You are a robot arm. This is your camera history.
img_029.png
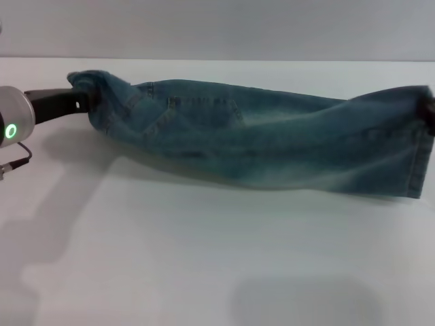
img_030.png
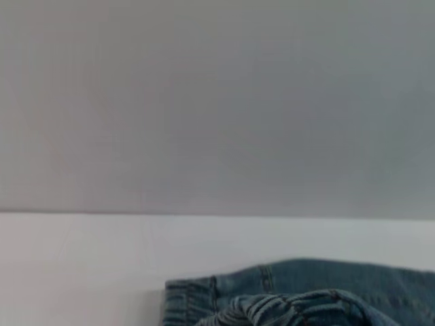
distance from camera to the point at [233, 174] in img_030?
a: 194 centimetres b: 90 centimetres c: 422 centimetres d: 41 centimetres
d

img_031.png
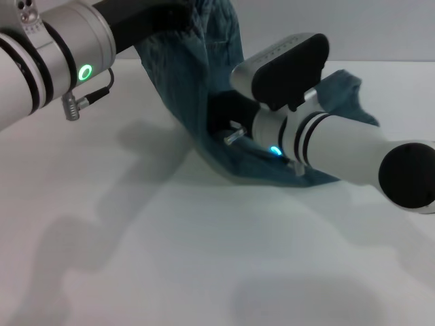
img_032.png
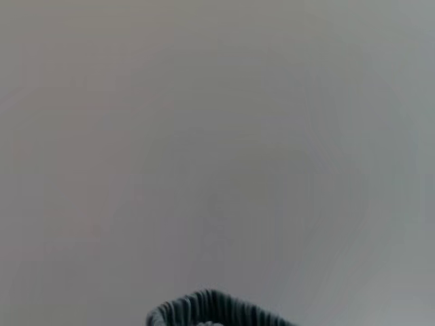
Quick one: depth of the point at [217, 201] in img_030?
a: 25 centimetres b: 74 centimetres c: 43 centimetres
c

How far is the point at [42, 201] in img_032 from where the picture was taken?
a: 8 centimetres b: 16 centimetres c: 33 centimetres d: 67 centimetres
c

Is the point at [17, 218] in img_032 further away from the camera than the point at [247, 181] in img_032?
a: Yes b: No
b

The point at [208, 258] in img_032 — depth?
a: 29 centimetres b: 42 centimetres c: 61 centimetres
b

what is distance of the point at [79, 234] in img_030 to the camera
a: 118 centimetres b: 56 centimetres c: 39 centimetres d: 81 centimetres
c

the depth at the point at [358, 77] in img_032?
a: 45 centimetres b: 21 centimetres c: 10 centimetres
a

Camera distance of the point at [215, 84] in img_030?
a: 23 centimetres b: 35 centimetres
b

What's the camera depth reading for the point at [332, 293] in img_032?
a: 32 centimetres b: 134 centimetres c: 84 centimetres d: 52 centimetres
d

